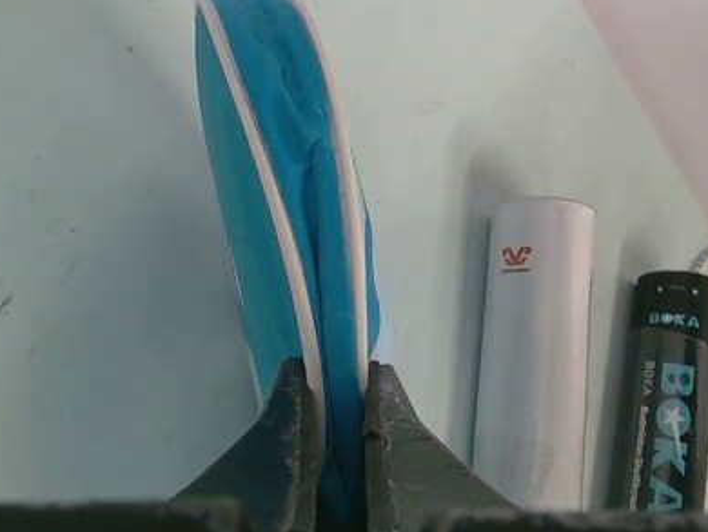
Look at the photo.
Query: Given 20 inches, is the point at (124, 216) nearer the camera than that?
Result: Yes.
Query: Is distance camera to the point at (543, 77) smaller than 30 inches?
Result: Yes.
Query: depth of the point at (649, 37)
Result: 23.1 inches.
